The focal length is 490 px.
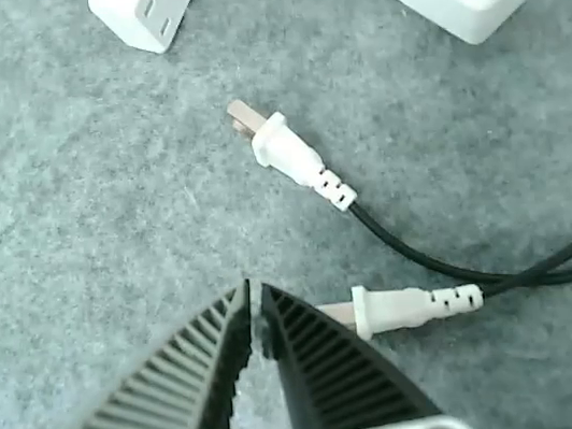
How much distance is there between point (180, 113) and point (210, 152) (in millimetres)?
17

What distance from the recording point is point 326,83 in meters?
0.15

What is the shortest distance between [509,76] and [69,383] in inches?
6.50

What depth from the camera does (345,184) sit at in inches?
5.77

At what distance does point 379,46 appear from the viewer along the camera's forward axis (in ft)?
0.50

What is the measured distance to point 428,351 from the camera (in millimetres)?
141

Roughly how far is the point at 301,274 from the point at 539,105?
86mm

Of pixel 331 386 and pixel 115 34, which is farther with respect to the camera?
pixel 115 34

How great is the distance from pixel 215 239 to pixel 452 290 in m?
0.07

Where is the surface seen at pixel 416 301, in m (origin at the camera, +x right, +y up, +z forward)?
(0.035, -0.023, 0.131)

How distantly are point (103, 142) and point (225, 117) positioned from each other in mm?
42

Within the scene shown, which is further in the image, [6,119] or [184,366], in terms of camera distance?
[6,119]

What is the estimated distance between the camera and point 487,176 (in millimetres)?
145

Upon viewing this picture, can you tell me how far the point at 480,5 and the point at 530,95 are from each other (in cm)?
3.0

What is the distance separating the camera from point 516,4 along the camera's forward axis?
14.3 cm

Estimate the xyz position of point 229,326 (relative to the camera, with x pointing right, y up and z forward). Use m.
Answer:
(-0.012, -0.023, 0.103)

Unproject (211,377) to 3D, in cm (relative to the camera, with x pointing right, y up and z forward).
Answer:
(-1.4, -3.0, 8.9)

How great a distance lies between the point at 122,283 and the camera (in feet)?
0.52

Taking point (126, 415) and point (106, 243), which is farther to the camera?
point (106, 243)

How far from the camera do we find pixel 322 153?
15.2cm

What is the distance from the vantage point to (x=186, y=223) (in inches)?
6.15
